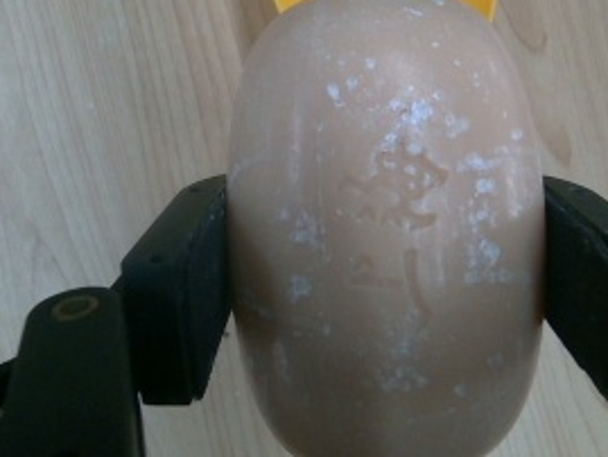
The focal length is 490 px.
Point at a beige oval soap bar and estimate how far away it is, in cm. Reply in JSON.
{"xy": [385, 184], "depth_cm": 7.4}
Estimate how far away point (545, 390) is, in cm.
21.6
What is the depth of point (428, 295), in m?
0.07
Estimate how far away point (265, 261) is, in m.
0.08
